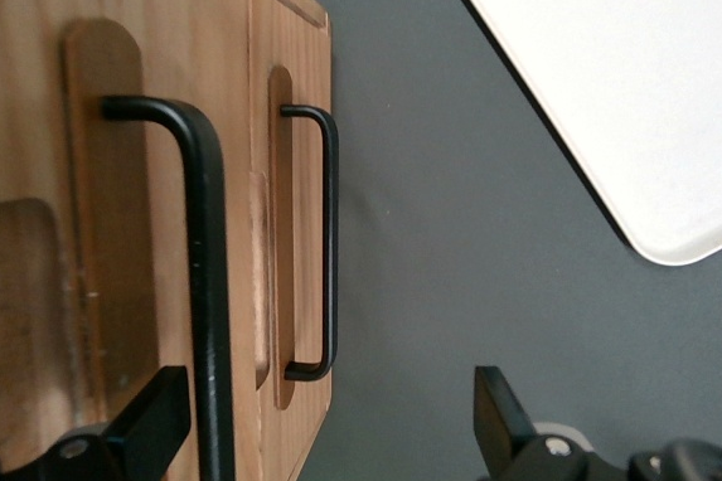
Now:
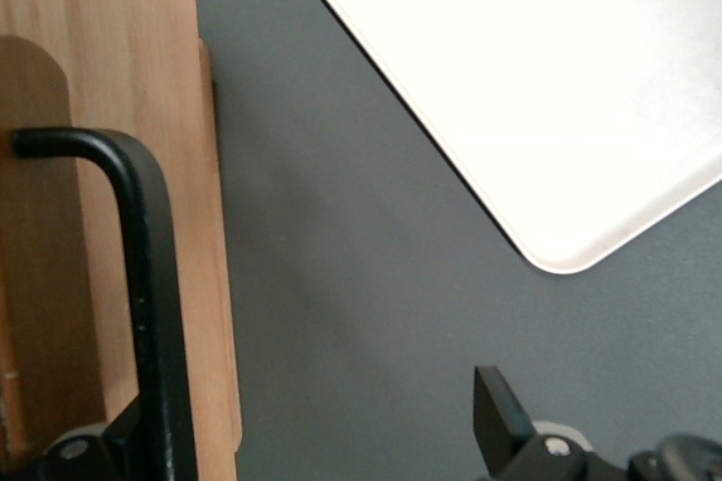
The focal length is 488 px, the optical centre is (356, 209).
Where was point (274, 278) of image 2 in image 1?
[376, 250]
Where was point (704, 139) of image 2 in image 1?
out of view
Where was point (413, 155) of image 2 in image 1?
[528, 139]
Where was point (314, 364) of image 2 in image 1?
[408, 335]
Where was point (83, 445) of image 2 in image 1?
on the gripper
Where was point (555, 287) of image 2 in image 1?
[657, 278]
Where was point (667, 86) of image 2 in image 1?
out of view
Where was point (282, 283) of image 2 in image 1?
[384, 256]
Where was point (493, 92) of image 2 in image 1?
[616, 82]
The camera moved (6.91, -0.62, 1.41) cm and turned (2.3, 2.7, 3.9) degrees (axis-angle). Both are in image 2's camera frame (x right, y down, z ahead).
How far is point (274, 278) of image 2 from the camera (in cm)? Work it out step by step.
In image 1: (376, 250)
Lens distortion: small
Without the rotation = (376, 250) rotated by (-2.3, -2.7, -3.9) degrees = (356, 269)
Parallax in x = 356 − 274 = 82 px
Pixels from centre = 356 − 356 = 0 px
Depth = (focal length × move right − pixels from centre × move ahead) / parallax = (488 × 6.91 − 0 × 1.41) / 82 = (3372.08 − 0) / 82 = 3372.08 / 82 = 41.1 cm
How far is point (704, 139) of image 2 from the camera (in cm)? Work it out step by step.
In image 1: out of view, so can't triangulate
Depth by eye ≈ 34.2 cm
